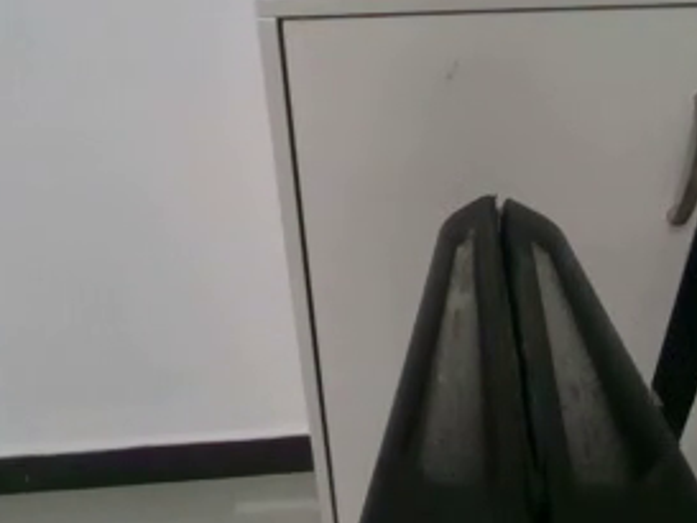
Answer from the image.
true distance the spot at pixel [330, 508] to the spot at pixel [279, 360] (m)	0.347
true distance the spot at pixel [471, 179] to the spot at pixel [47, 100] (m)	0.472
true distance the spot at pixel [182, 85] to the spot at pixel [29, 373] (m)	0.448
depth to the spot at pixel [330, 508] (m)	0.707
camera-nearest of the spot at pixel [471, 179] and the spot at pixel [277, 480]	spot at pixel [471, 179]
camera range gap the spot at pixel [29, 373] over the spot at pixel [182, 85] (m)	0.250
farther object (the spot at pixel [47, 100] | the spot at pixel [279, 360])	spot at pixel [279, 360]
